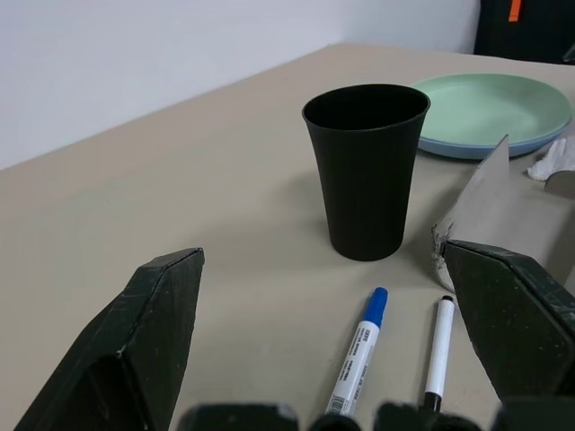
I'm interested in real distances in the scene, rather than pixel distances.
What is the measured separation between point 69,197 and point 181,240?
0.585 ft

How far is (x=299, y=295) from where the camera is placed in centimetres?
24.7

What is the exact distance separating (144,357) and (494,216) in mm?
289

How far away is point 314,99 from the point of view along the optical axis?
0.243m

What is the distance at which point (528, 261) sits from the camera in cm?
7.7

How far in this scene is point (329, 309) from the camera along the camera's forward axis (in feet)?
0.771

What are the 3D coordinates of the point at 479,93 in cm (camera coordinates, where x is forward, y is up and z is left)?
(46.1, 16.2, -25.2)

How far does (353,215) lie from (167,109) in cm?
43.5

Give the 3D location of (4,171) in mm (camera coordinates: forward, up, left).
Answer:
(466, 61, 379)

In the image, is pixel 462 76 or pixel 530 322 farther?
pixel 462 76

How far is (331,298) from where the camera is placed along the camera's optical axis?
9.53 inches

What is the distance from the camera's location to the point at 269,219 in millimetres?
317

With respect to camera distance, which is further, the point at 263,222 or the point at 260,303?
the point at 263,222

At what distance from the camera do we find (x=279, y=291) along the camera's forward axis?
253mm

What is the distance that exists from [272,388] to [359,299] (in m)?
0.081

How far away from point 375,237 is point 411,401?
0.349 feet

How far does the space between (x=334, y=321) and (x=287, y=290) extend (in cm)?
4.2

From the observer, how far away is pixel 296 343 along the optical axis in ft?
0.716

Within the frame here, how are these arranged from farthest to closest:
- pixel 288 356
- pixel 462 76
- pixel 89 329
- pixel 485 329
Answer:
pixel 462 76 → pixel 288 356 → pixel 485 329 → pixel 89 329

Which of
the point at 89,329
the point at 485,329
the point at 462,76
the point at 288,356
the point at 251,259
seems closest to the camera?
the point at 89,329

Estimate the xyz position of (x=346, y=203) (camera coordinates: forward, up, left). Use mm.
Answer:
(238, 9, -39)

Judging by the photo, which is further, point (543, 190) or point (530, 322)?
point (543, 190)

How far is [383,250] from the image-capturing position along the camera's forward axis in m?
0.258
